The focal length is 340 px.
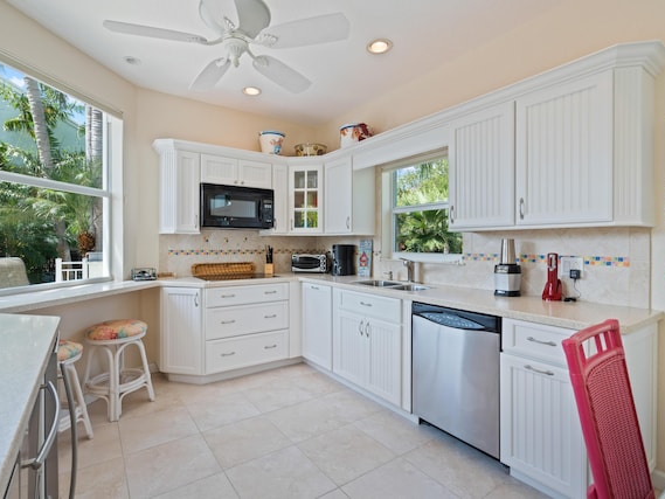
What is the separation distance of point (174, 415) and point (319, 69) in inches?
115

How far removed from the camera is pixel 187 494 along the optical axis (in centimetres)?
166

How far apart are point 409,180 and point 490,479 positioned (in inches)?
93.2

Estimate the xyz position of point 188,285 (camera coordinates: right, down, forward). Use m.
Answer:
(-1.24, 0.31, 2.90)

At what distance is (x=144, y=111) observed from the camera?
3155 mm

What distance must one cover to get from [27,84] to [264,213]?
2.03 meters

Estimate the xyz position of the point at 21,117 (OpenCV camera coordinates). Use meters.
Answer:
(-2.09, -0.89, 2.22)

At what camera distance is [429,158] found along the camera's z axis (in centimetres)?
297

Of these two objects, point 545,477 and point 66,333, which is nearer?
point 545,477

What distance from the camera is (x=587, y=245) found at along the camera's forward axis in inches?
81.4

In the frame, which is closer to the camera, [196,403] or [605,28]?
[605,28]

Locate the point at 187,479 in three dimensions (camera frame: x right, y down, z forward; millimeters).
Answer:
(-762, 1206, 1765)

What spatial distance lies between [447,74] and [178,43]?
2.08 metres

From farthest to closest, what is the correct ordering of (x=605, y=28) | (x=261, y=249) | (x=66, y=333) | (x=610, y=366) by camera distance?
(x=261, y=249) → (x=66, y=333) → (x=605, y=28) → (x=610, y=366)

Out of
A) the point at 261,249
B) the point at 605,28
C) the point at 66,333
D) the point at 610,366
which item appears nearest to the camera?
the point at 610,366

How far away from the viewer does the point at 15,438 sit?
1.76ft

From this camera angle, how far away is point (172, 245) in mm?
3325

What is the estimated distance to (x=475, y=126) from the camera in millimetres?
2314

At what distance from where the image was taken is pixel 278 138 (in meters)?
3.67

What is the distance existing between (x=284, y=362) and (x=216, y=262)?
1253 mm

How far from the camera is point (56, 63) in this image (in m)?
2.34

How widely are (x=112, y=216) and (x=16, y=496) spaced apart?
270cm
